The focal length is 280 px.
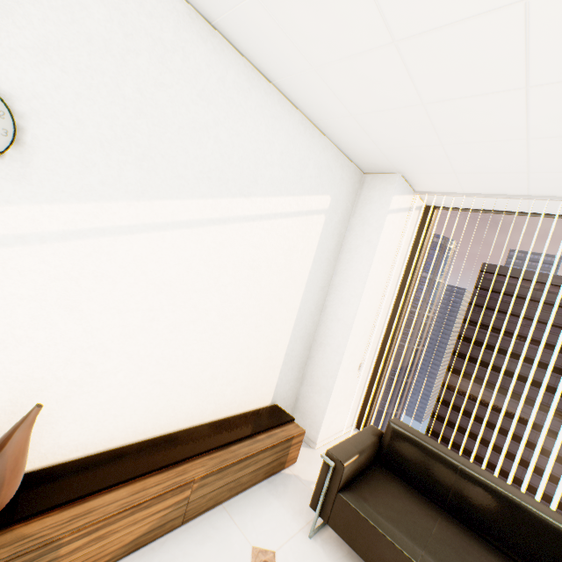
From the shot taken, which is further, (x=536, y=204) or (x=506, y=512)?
(x=536, y=204)

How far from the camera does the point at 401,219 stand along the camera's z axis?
313 cm

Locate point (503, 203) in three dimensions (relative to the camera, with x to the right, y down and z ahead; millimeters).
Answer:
(2230, -778, 2814)

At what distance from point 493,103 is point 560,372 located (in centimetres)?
5876

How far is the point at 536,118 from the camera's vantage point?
1591mm

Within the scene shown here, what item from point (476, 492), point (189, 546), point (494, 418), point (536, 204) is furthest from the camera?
point (494, 418)

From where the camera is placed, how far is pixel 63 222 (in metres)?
1.36

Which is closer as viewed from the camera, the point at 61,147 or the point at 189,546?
the point at 61,147

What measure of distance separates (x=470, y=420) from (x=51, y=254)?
6209cm

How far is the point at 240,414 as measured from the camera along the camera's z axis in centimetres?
260

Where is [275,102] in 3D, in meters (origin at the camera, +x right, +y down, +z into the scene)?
(-0.04, -1.30, 2.04)

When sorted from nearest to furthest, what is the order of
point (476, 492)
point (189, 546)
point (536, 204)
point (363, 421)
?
point (189, 546)
point (476, 492)
point (536, 204)
point (363, 421)

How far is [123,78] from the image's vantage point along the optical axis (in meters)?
1.38

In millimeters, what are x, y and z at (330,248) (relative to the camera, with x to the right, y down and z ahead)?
(529, -342, 2998)

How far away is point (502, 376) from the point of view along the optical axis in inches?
1810

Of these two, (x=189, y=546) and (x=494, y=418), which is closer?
(x=189, y=546)

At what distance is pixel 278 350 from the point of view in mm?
2805

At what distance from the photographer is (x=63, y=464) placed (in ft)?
5.27

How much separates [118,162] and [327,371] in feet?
8.58

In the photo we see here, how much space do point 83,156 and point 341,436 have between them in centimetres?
362

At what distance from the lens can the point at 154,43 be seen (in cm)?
144

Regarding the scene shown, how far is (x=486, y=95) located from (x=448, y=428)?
62321 mm

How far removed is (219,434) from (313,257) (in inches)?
69.4
